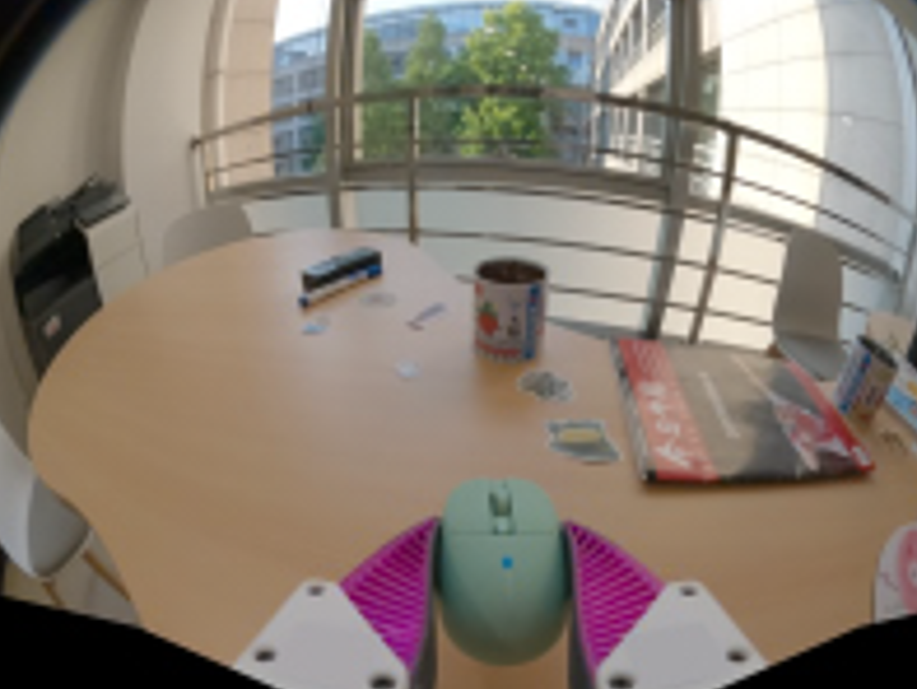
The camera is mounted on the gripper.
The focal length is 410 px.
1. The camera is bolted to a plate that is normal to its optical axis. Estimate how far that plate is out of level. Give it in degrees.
59
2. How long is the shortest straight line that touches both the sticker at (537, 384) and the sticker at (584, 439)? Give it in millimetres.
36
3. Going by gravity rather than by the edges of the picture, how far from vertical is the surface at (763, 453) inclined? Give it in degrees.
89
